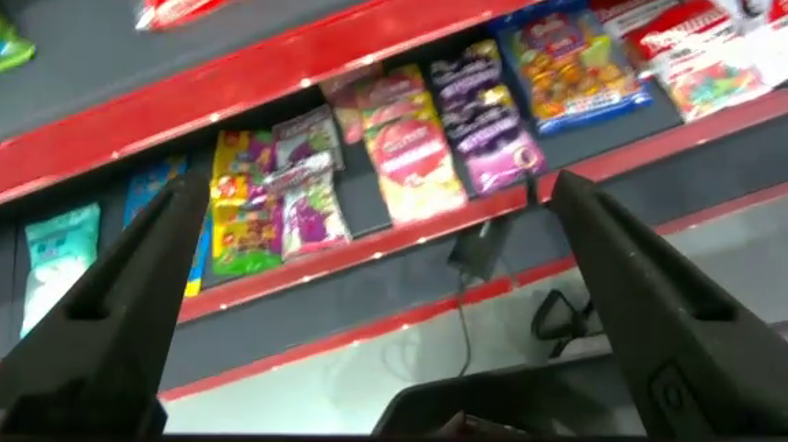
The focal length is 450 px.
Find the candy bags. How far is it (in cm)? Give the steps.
Location: (413, 156)
Endpoints: (371, 158), (443, 132)
Span in the image = √((443 - 371)² + (158 - 132)²) = 77 px
Real span ≈ 11.5 cm
Depth = focal length × real span / span in the image = 450 × 11.5 / 77 = 67.2 cm
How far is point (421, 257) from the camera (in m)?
1.038
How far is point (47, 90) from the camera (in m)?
0.322
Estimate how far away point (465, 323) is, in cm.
103.4
